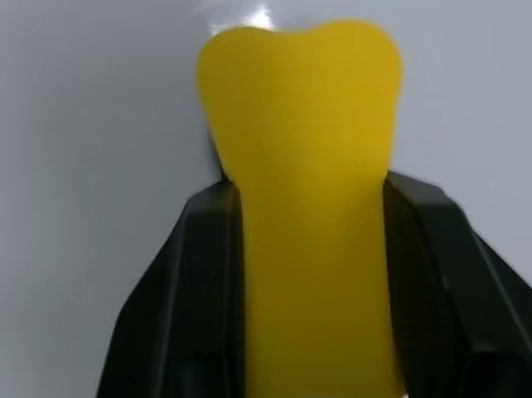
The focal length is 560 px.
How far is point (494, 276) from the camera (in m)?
0.07
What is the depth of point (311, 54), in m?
0.10
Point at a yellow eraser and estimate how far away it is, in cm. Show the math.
Pixel: (298, 104)
Endpoints: (297, 32), (312, 397)
Size in pixels = sqrt((312 - 297)**2 + (397 - 32)**2) = 365 px
Real size ~ 5.8 cm
Depth = focal length * real size / size in pixels = 560 * 5.8 / 365 = 8.9 cm
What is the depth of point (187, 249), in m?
0.07
